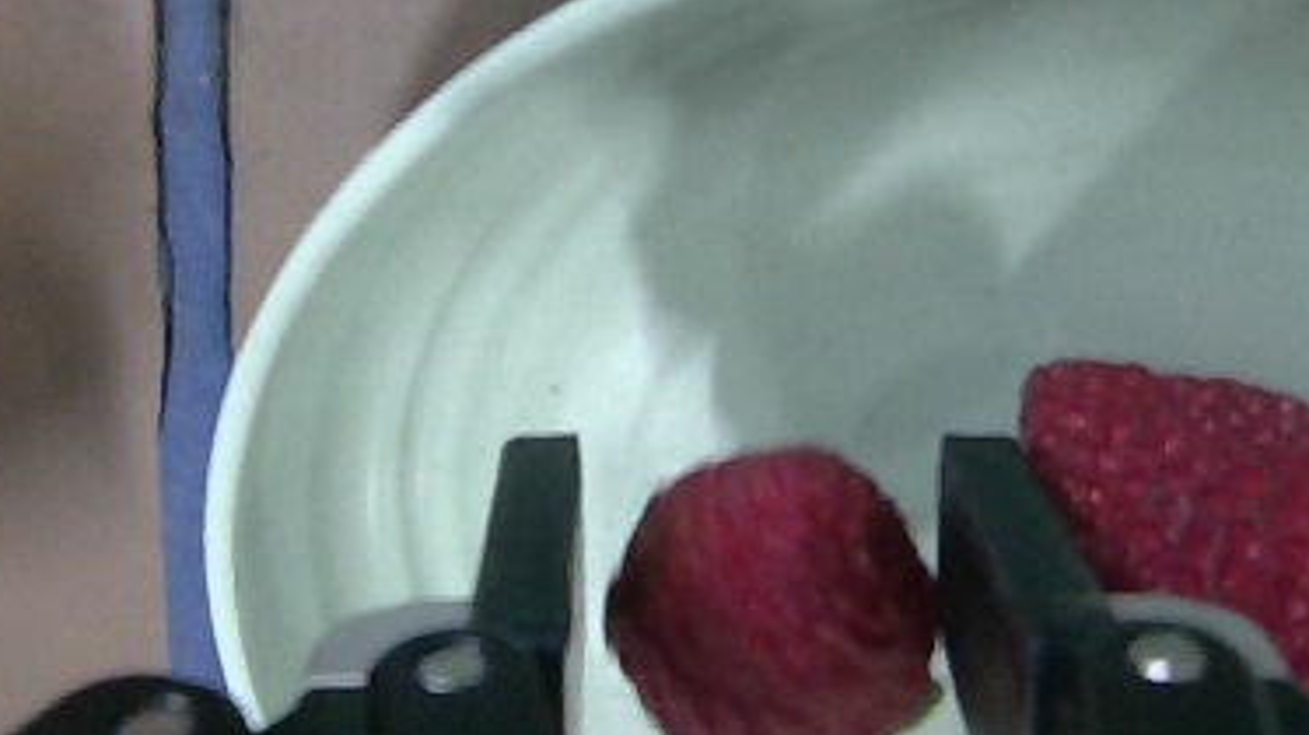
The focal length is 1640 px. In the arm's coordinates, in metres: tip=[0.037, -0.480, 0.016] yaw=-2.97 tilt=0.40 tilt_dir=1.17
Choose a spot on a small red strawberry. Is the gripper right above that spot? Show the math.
Small red strawberry: pixel (771, 607)
Where the gripper would land: (764, 525)
Gap right in the picture ~ 0.004 m
Gap up in the picture ~ 0.010 m (as if seen from straight overhead; perspective puts the point's pixel below the landing spot)
Picture right, in the arm's axes = (cos(yaw), sin(yaw)) = (cos(-2.97), sin(-2.97)) = (-0.985, -0.171)
Picture up, in the arm's axes = (-sin(yaw), cos(yaw)) = (0.171, -0.985)
Move = gap right * picture right + gap up * picture up = 0.004 * (-0.985, -0.171) + 0.010 * (0.171, -0.985) = (-0.002, -0.011) m
New position = tip + move = (0.037, -0.480) + (-0.002, -0.011) = (0.035, -0.491) m
Length of the move = sqrt((-0.002)**2 + (-0.011)**2) = 0.011 m
Lined up (within 0.02 m)? 0.011 < 0.02, so yes
